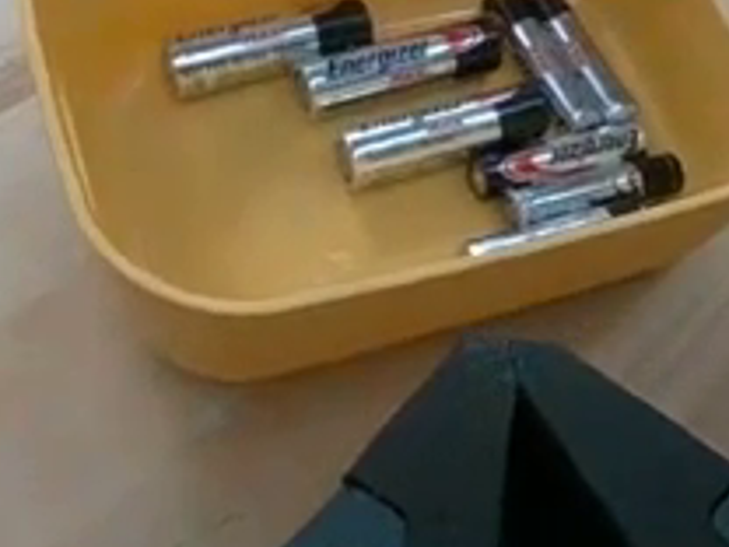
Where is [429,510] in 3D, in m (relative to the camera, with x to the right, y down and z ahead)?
(0.004, 0.014, 0.071)

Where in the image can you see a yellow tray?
[127,222]

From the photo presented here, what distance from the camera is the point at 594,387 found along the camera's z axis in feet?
0.30

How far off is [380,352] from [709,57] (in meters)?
0.10

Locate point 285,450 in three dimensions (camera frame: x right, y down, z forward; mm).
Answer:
(-15, 35, 230)

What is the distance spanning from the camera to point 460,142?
0.26 metres

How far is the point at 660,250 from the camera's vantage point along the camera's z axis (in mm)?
233

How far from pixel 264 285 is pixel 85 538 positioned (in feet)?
0.20

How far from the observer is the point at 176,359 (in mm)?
226

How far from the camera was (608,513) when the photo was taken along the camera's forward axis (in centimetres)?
7.2

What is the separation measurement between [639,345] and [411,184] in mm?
62

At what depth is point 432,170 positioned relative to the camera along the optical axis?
26.0cm

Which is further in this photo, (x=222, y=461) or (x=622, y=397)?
(x=222, y=461)

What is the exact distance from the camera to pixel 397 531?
68mm

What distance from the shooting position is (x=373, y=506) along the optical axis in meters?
0.07

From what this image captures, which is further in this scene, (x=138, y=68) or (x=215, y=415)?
(x=138, y=68)

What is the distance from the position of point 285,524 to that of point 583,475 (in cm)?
15.4
